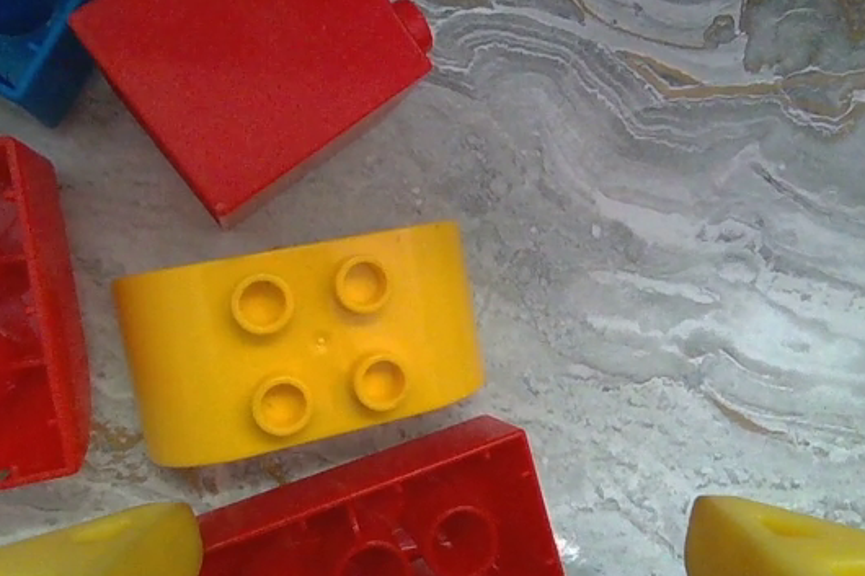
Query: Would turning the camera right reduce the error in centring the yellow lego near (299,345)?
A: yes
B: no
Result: B
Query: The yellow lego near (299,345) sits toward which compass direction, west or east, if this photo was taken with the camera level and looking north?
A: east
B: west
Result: B
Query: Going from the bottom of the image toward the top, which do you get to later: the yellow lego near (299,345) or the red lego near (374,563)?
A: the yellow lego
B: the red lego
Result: A
